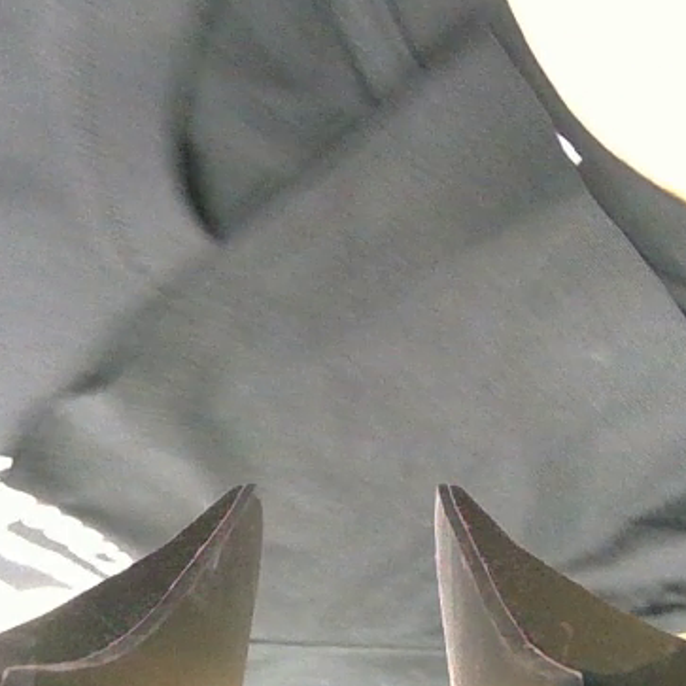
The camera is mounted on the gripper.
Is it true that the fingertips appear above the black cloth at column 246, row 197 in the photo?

No.

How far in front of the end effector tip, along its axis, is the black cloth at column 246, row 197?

Roughly 7 centimetres.

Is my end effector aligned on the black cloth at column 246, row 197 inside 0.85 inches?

No.

